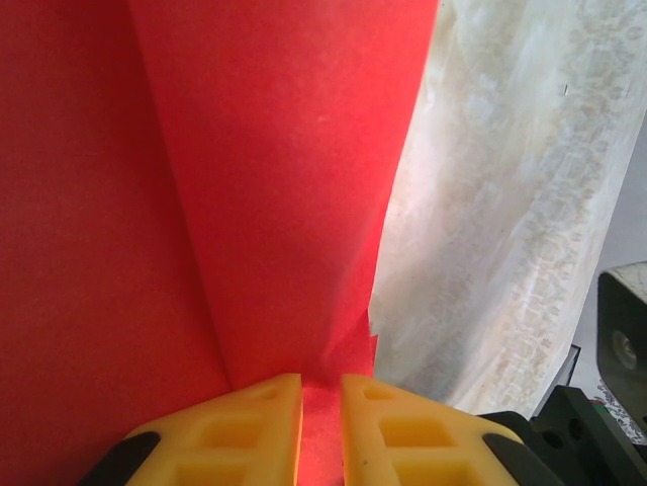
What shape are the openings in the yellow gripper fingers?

The openings are roughly rectangular with rounded corners.

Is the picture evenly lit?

No, some areas are bright while others are in shadow.

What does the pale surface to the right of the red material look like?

It is whitish with a mottled beige and grey pattern.

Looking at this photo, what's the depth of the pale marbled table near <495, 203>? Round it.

0.15 m.

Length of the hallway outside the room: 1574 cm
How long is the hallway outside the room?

The hallway outside the room is 1574 cm long.

